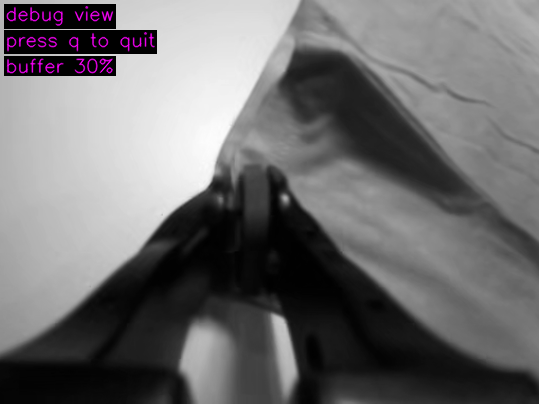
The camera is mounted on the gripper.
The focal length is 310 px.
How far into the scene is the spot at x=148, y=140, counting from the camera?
The spot at x=148, y=140 sits about 0.126 m away.
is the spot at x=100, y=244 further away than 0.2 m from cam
No
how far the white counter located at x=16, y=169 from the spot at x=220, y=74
Roughly 0.095 m.
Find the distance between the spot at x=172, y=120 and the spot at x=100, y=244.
It comes to 0.060 m.
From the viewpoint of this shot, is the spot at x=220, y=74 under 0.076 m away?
No
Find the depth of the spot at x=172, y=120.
About 0.131 m.
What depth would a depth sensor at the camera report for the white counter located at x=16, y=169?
The depth is 0.109 m.
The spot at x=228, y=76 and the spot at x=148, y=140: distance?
Looks like 0.049 m.
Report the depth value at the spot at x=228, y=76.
Roughly 0.144 m.
